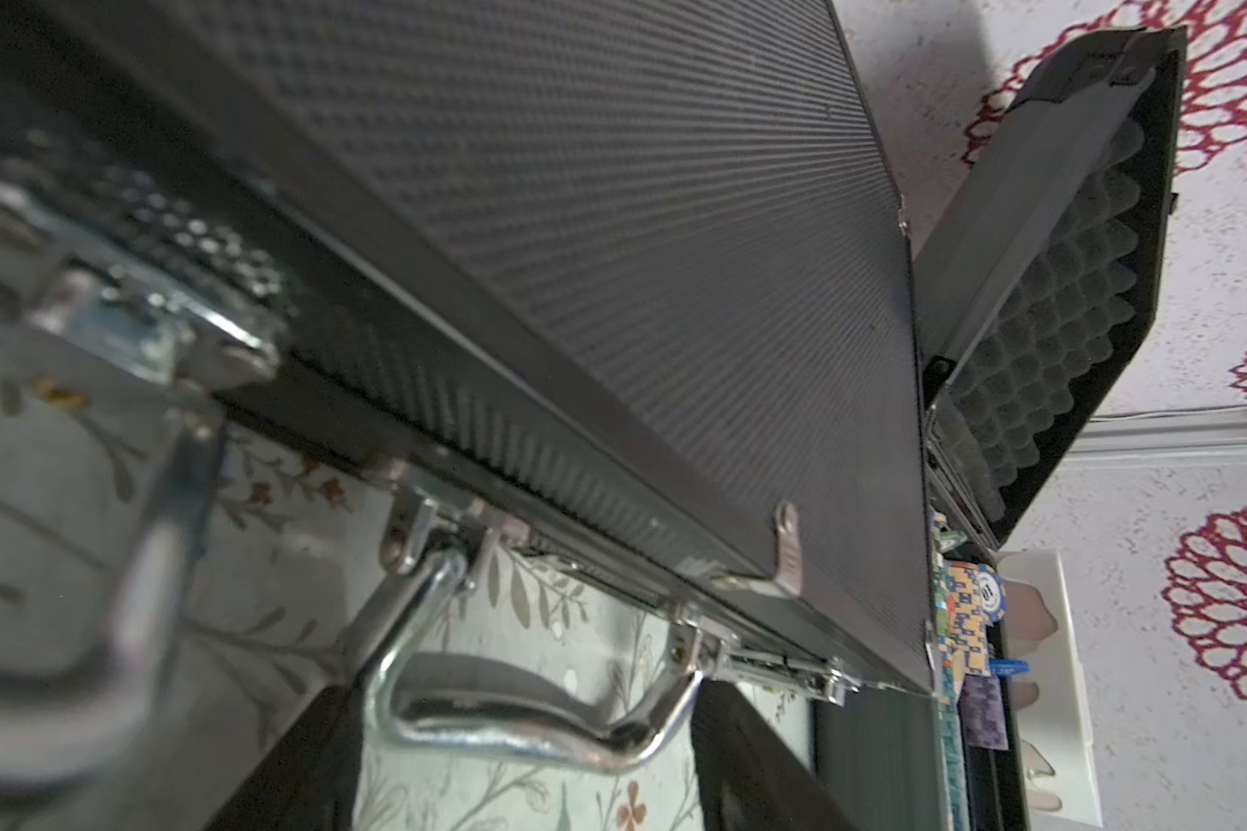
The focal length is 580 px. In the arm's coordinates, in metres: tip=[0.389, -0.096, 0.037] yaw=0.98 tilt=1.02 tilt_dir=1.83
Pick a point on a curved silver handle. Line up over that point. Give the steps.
Curved silver handle: pixel (481, 719)
Spot straight below the gripper: (445, 683)
Error right in the picture: about 0.008 m
Error up in the picture: about -0.007 m
Picture right, in the arm's axes = (cos(yaw), sin(yaw)) = (cos(0.98), sin(0.98)) = (0.557, 0.830)
Picture up, in the arm's axes = (-sin(yaw), cos(yaw)) = (-0.830, 0.557)
Move = error right * picture right + error up * picture up = 0.008 * (0.557, 0.830) + (-0.007) * (-0.830, 0.557) = (0.010, 0.003) m
New position = tip + move = (0.389, -0.096) + (0.010, 0.003) = (0.399, -0.093) m
Length of the move = sqrt(0.010^2 + 0.003^2) = 0.010 m
Lined up before the move (within 0.02 m)? 0.010 < 0.02, so yes
